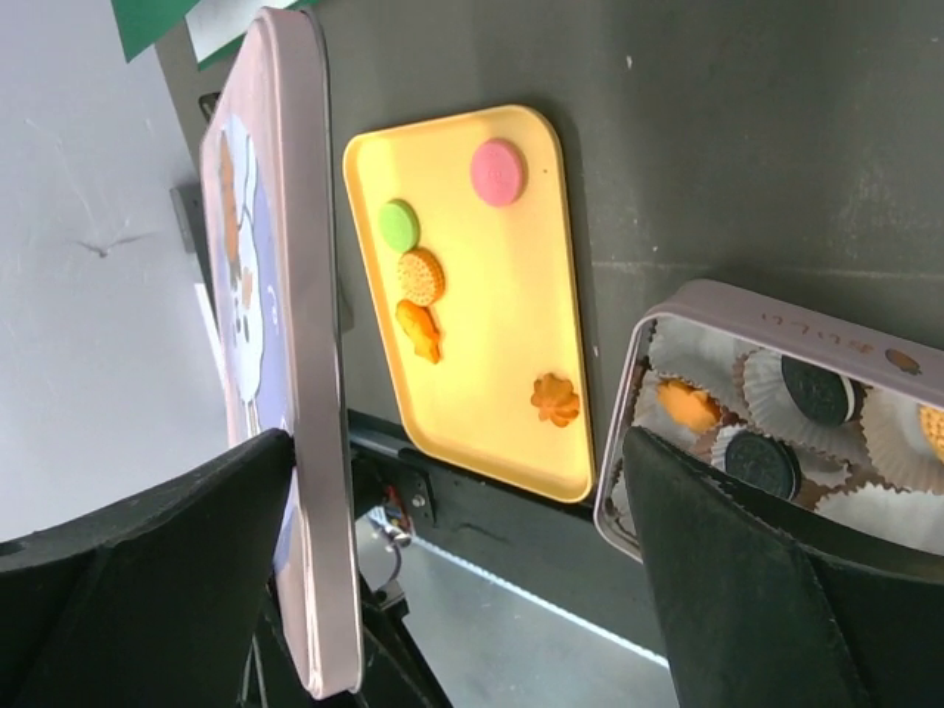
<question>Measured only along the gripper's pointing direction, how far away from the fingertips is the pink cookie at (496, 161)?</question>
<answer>~0.279 meters</answer>
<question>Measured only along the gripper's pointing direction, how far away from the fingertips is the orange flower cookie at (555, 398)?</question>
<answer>~0.181 meters</answer>
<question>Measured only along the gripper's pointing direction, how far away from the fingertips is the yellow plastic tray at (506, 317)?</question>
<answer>~0.236 meters</answer>
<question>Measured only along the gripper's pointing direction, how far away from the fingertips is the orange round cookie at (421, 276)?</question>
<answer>~0.284 meters</answer>
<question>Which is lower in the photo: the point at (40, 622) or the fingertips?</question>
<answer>the point at (40, 622)</answer>
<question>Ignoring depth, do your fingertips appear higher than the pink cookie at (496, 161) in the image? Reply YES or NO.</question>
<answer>NO</answer>
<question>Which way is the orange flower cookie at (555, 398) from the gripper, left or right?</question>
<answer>right</answer>
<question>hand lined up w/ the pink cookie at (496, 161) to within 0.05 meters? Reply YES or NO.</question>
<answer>NO</answer>
